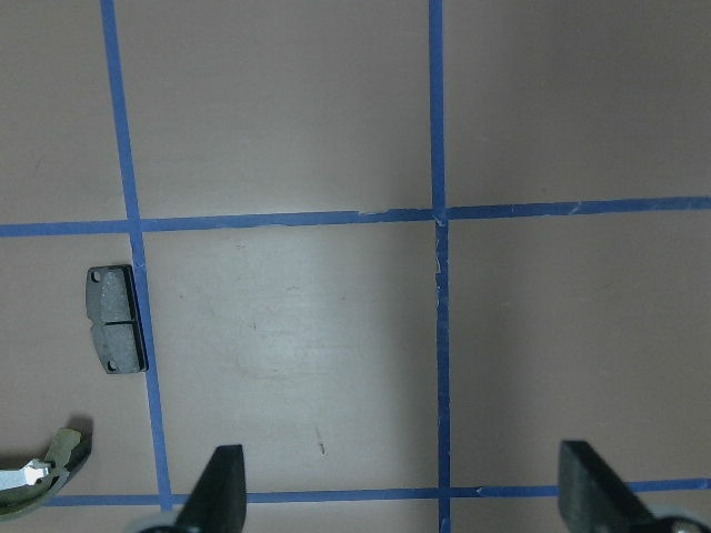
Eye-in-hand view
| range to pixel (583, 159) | 39.2 cm |
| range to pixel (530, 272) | 40.8 cm |
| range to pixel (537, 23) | 37.5 cm |
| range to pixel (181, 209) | 40.4 cm |
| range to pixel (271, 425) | 43.6 cm |
